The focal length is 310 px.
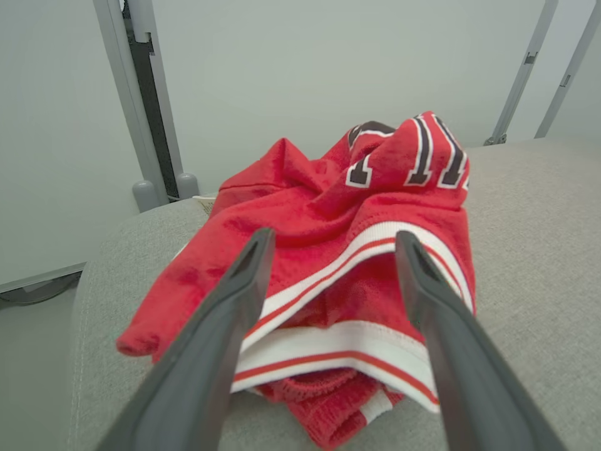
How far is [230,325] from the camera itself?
0.077 meters

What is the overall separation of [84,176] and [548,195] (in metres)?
0.770

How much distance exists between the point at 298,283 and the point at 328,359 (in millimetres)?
39

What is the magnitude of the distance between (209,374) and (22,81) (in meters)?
0.616

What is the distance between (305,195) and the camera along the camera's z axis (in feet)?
0.606

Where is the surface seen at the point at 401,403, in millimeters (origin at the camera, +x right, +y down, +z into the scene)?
(64, 115, 188)

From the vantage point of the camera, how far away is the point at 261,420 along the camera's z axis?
18.9 cm

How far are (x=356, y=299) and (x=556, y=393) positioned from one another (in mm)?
180

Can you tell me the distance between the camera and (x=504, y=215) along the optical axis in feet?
1.142

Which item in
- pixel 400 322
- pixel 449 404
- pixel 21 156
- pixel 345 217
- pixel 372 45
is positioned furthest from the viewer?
pixel 372 45

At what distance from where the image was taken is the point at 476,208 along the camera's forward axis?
35.8 centimetres

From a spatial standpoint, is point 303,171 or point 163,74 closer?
point 303,171

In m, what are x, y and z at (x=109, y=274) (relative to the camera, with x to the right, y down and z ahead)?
(-0.182, 0.047, 0.311)

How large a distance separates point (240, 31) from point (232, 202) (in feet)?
1.548

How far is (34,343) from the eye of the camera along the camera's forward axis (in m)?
0.624

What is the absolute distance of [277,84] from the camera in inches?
24.69

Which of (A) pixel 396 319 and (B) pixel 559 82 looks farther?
(B) pixel 559 82

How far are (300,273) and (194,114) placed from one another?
546 mm

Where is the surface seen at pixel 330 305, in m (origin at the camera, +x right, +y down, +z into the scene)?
(0.015, 0.041, 0.155)

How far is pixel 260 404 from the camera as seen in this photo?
0.195 meters

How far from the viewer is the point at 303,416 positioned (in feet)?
0.535

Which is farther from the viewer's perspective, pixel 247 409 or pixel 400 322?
pixel 247 409

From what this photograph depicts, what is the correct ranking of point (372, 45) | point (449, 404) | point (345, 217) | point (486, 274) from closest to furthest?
1. point (449, 404)
2. point (345, 217)
3. point (486, 274)
4. point (372, 45)
